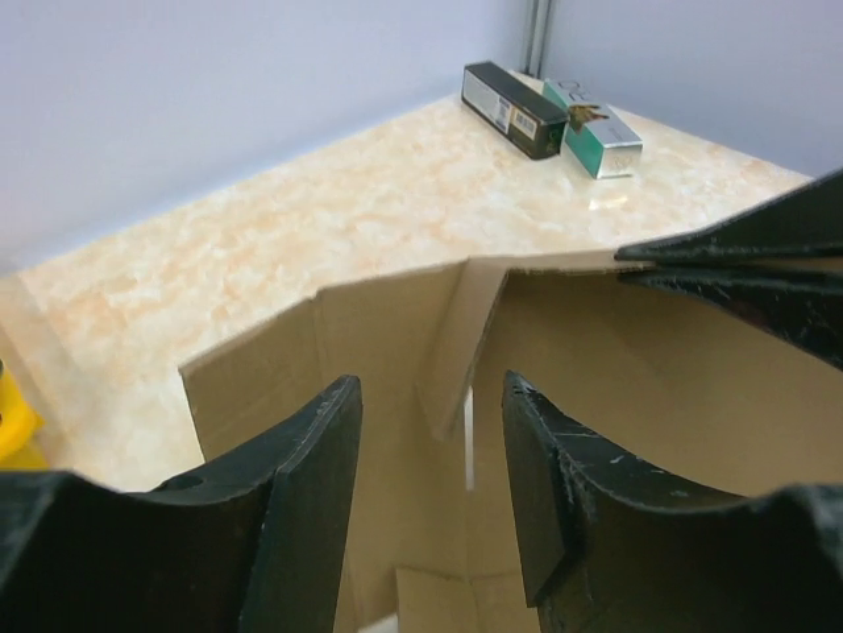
The dark slim pack located at (516, 111) has a width of 5.9 cm.
The estimated distance from the dark slim pack located at (516, 111) to the paper box located at (718, 385) is 46.0 cm.
